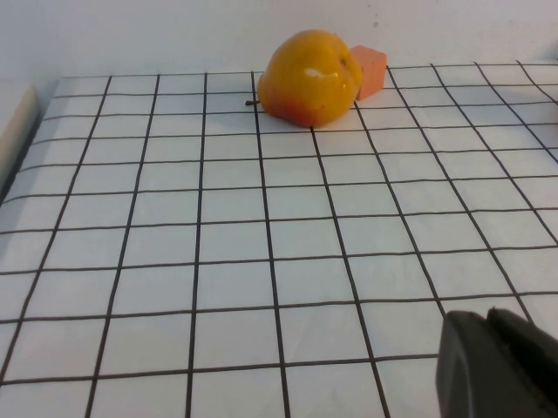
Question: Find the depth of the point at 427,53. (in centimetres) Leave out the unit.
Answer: 58.8

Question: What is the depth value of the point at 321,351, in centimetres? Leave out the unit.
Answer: 30.0

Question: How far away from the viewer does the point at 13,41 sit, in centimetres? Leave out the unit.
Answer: 53.3

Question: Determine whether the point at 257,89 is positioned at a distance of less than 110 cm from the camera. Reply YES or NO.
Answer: YES

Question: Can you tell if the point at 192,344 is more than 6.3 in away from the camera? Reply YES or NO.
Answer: YES

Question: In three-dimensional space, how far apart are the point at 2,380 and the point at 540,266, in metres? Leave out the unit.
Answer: 0.332

